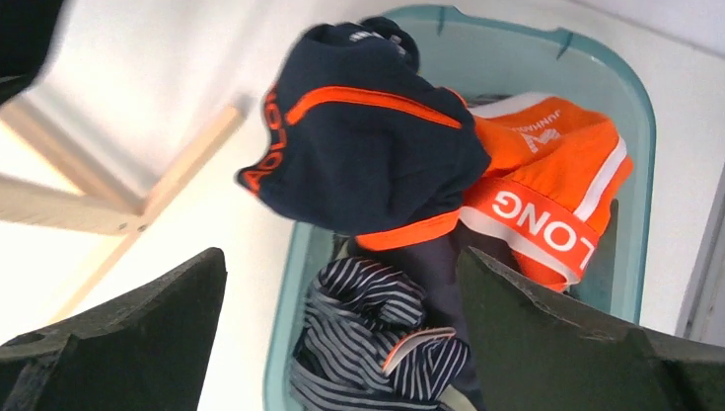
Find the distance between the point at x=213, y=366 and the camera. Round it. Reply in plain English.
The range from the camera to the point at x=213, y=366 is 36 centimeters.
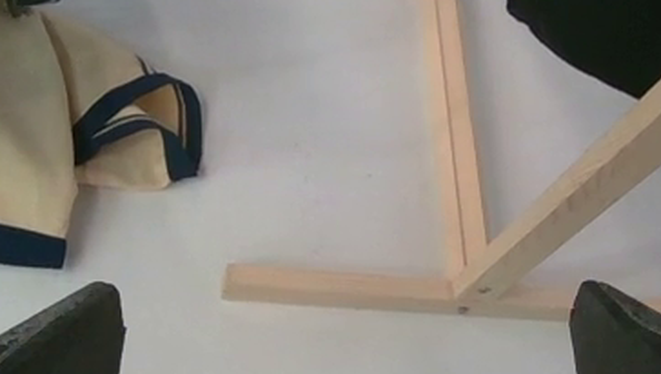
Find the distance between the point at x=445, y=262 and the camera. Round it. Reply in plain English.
The range from the camera to the point at x=445, y=262 is 46 centimeters.
